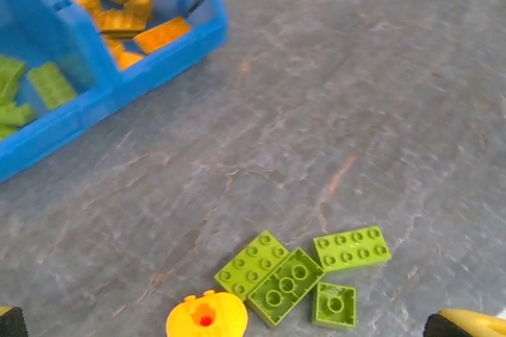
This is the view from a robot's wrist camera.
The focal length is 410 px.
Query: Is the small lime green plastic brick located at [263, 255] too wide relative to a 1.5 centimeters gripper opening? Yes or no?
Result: Yes
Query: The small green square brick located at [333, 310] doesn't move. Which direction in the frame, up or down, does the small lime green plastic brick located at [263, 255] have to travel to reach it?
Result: Down
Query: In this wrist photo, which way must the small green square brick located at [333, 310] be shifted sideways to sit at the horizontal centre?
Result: Left
